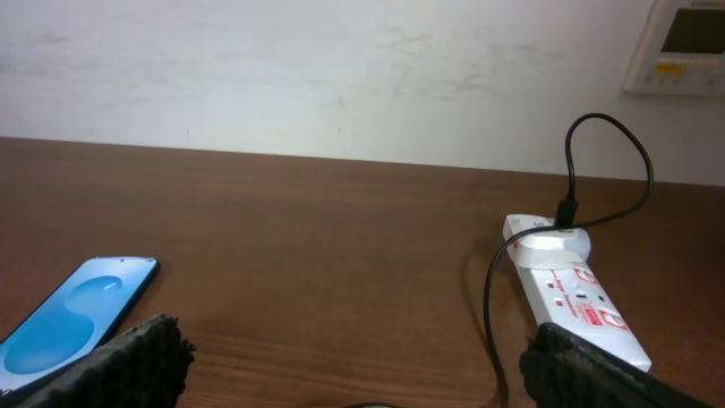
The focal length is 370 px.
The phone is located thirty-one centimetres from the end effector's fingertips.
